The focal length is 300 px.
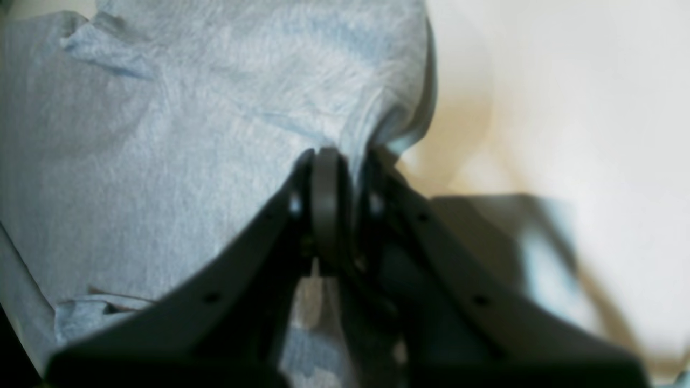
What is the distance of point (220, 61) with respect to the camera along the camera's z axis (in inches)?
5.95

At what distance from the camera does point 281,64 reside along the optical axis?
0.138 metres

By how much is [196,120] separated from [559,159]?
0.164 m

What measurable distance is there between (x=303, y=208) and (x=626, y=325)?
10.5 centimetres

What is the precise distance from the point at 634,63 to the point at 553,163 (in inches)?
1.39

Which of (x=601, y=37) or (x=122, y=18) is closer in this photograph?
(x=601, y=37)

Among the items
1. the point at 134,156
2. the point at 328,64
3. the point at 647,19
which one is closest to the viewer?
the point at 647,19

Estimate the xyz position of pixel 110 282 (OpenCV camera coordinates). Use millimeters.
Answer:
(-147, 55, 183)

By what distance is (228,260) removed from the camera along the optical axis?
0.218ft

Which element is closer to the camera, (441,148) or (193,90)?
(441,148)

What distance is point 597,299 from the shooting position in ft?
0.302

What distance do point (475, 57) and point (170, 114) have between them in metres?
0.156

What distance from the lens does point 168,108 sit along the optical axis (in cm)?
16.5

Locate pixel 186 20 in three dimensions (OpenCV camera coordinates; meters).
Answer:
(-0.088, -0.096, 0.161)

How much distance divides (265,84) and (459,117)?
0.089 meters

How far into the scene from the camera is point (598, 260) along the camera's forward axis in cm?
9.2

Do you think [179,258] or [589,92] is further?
[179,258]

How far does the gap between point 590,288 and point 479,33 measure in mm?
93

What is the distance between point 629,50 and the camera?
0.087m

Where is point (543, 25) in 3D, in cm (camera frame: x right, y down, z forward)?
(6.5, -5.6, 9.6)

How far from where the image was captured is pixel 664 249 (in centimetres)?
8.4

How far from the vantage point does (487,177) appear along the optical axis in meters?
0.106

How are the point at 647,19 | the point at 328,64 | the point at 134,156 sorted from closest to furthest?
the point at 647,19
the point at 328,64
the point at 134,156
